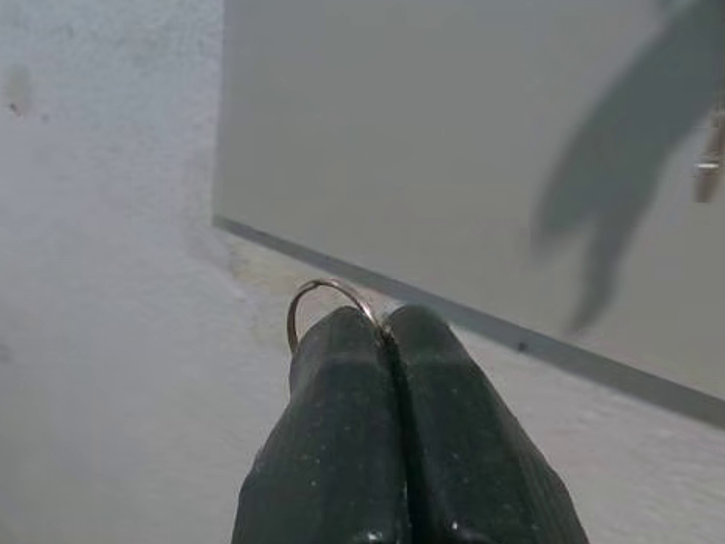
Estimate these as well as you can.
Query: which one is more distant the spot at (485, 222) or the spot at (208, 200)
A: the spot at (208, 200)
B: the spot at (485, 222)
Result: A
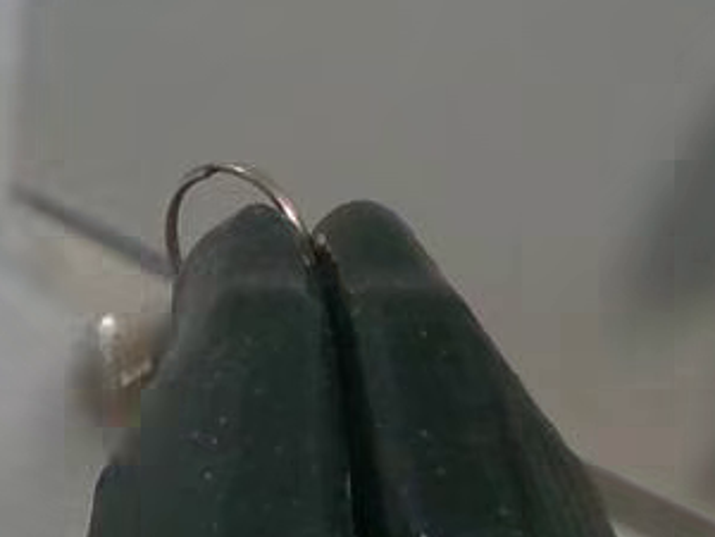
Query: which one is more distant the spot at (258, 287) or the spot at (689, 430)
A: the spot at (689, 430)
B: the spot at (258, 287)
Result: A
